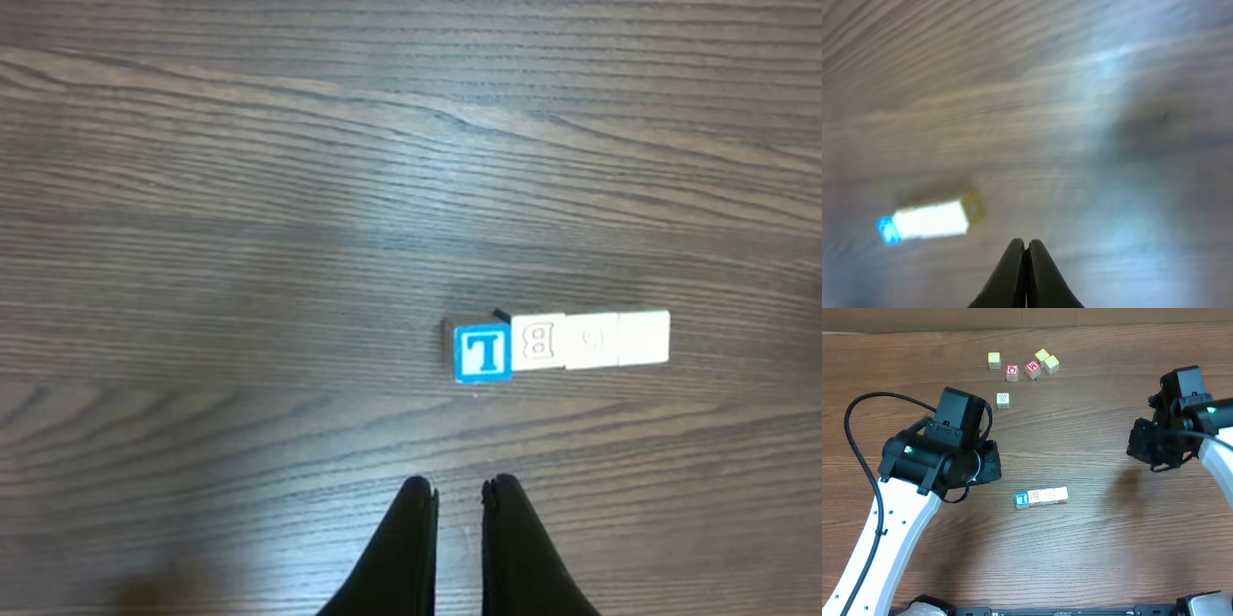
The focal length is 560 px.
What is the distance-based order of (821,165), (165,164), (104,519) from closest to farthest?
1. (165,164)
2. (104,519)
3. (821,165)

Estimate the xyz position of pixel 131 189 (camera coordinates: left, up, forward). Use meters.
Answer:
(0.137, 0.058, 0.285)

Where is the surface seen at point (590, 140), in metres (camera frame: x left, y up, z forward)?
(-0.101, 0.095, 0.308)

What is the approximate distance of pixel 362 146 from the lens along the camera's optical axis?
0.29 meters

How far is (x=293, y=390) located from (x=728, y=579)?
31.7 centimetres

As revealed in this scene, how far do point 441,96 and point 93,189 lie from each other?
179 mm

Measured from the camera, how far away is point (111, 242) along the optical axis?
0.942 ft

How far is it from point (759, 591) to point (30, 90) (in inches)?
20.61

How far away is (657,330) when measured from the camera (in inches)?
11.69

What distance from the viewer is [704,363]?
33.7 centimetres

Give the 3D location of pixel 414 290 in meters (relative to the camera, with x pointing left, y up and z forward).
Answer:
(-0.003, 0.010, 0.309)

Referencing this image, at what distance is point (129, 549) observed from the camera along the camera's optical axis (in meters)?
0.31

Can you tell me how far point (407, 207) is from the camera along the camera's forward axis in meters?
0.30

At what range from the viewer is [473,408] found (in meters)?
0.32

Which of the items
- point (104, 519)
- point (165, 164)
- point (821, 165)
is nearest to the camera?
point (165, 164)

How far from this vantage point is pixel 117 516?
0.31 meters

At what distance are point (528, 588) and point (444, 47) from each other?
286 mm

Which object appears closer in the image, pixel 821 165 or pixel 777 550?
pixel 821 165

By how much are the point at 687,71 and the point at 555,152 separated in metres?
0.09

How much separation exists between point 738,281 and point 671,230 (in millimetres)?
58

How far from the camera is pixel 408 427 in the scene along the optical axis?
0.32 metres

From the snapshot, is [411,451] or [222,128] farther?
[411,451]

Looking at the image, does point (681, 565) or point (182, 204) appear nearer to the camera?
point (182, 204)
